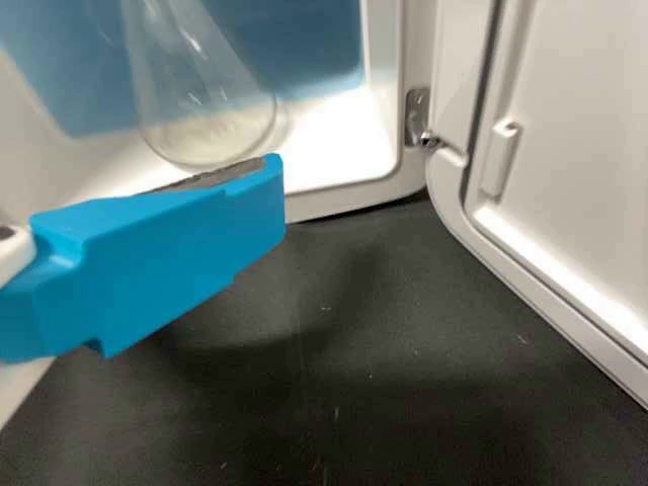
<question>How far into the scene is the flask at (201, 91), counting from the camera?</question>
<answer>31 centimeters</answer>
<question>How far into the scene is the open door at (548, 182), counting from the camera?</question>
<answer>17 centimeters</answer>
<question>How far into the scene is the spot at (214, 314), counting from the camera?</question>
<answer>24 centimeters</answer>
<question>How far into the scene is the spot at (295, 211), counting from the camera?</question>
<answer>25 centimeters</answer>
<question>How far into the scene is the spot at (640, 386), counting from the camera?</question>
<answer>18 centimeters</answer>
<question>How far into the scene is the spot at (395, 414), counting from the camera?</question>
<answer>20 centimeters</answer>
